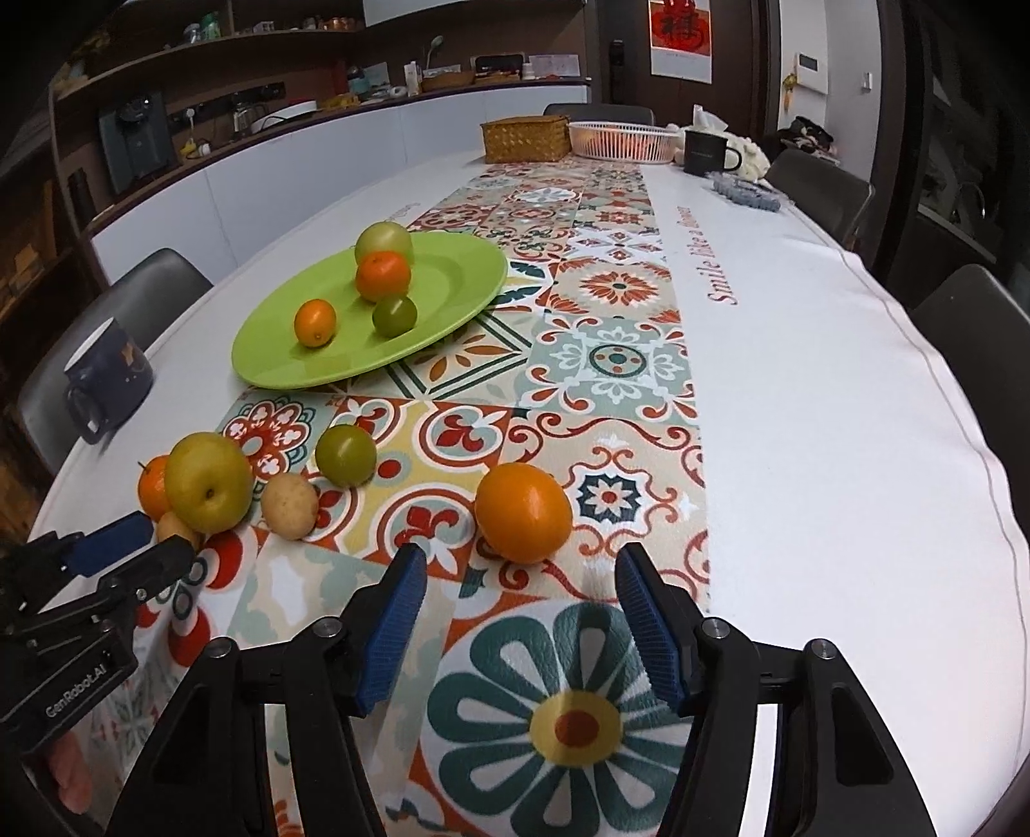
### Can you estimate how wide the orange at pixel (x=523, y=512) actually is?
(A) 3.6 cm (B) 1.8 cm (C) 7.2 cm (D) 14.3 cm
A

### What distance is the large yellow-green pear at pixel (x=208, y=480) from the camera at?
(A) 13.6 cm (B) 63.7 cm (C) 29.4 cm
A

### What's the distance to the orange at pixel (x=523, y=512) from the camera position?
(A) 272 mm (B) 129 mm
B

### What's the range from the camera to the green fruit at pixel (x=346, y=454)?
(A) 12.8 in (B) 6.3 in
B

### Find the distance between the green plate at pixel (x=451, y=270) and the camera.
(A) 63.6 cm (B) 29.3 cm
B

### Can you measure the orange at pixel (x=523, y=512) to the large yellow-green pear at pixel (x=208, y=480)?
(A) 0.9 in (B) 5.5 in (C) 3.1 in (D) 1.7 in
B

